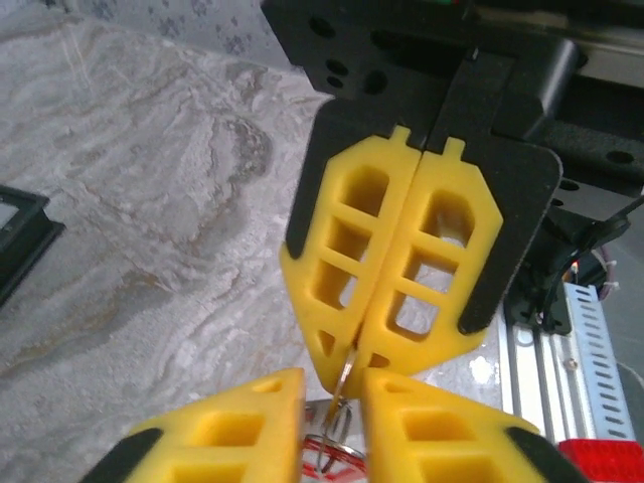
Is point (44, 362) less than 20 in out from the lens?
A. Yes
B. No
A.
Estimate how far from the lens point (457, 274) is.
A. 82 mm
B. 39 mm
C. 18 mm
A.
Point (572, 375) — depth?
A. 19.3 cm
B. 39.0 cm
B.
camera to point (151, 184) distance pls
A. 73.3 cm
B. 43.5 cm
B.
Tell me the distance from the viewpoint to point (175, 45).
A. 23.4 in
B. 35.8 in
A.
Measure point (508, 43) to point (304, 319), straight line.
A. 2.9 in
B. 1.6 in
A.
